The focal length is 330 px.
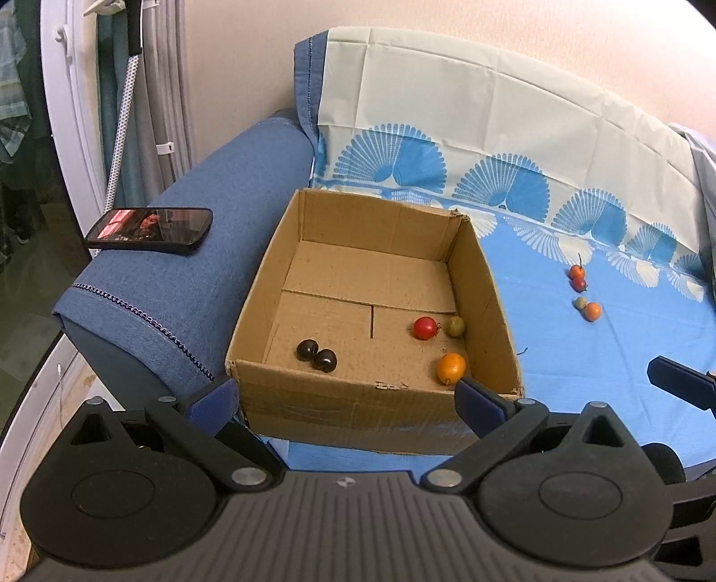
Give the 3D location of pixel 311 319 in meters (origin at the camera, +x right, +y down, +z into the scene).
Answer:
(-0.050, 0.027, 0.445)

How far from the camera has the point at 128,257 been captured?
302 mm

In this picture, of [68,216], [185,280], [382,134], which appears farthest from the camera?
[68,216]

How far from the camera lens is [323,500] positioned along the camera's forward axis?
52mm

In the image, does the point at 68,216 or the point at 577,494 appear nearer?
the point at 577,494

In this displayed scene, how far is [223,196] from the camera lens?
1.405 feet

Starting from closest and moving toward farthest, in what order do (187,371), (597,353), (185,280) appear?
1. (187,371)
2. (185,280)
3. (597,353)

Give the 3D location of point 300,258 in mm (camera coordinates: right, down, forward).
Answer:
(-78, -66, 530)

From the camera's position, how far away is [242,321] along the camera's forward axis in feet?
1.00

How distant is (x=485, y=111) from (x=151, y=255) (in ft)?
2.39

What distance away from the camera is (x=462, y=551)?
0.04 metres

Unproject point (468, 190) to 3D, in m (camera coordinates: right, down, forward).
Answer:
(0.289, -0.265, 0.740)

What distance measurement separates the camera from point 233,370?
0.27m

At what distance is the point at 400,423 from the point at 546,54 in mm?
968

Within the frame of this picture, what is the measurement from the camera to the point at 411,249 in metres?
0.56

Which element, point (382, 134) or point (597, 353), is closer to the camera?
point (597, 353)

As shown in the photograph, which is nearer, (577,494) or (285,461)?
(577,494)

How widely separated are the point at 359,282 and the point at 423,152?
1.324 feet

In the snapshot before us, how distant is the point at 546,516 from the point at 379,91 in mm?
787

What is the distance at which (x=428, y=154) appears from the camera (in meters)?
0.71

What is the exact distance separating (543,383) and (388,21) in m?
0.90

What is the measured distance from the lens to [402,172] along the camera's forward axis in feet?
2.44

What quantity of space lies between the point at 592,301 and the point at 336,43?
0.80 metres
